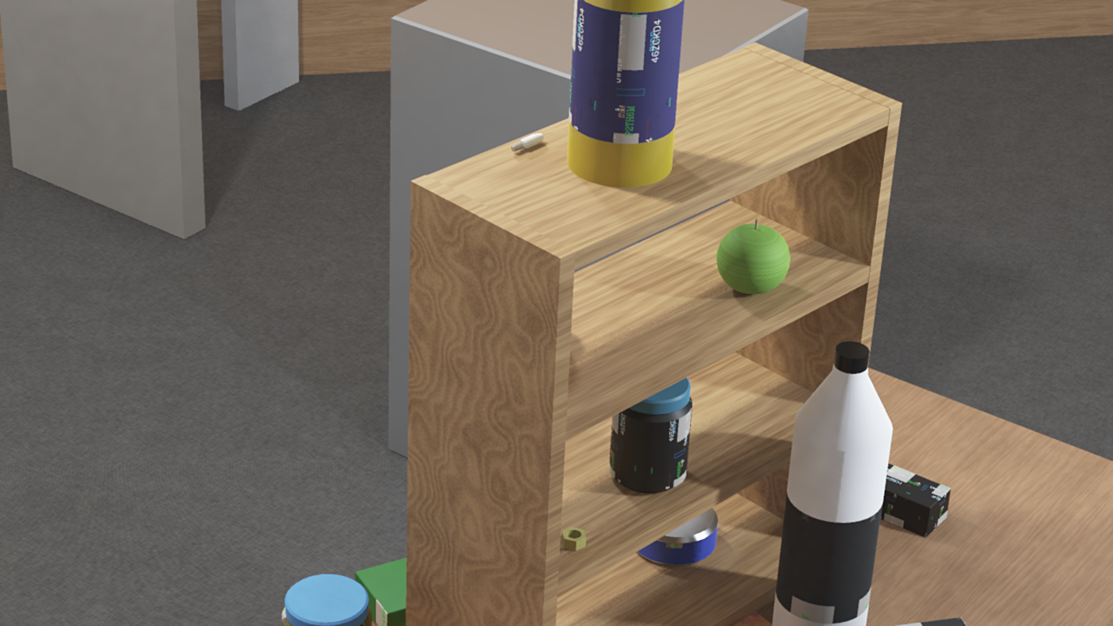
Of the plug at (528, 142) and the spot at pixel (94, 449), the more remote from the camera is the spot at pixel (94, 449).
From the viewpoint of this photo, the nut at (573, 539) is 2.0 metres away.
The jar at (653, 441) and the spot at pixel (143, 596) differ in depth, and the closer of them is the jar at (653, 441).
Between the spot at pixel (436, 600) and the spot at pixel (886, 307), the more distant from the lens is the spot at pixel (886, 307).
